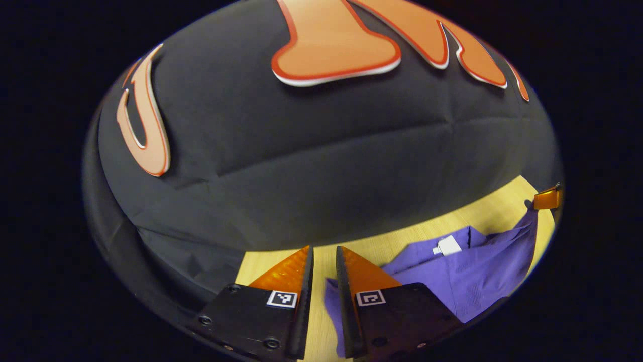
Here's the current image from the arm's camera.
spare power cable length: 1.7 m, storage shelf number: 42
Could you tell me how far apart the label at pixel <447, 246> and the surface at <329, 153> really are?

Around 0.369 meters

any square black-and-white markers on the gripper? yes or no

Yes, one on each side.

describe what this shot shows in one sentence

A fisheye view past two orange-tipped gripper fingers shows a purple garment on a light wooden surface, with a black backdrop carrying big orange letter-like shapes behind it.

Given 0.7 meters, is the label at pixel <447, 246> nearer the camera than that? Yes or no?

Yes

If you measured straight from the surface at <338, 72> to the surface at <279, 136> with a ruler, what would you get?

Around 0.107 meters

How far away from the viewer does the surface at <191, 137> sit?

Around 0.165 meters

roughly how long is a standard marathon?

A marathon is about 42.2 km long.

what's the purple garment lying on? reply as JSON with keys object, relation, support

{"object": "purple garment", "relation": "on", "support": "light wooden surface"}

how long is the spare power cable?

1.7 m

